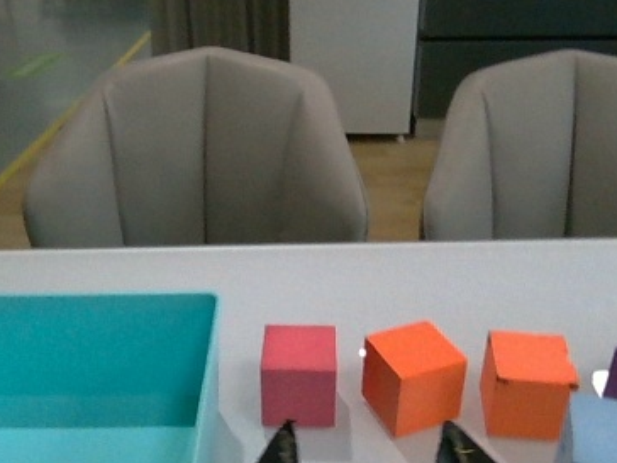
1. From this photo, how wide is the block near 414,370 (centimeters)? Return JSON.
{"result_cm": 9}
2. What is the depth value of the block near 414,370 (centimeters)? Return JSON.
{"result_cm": 50}
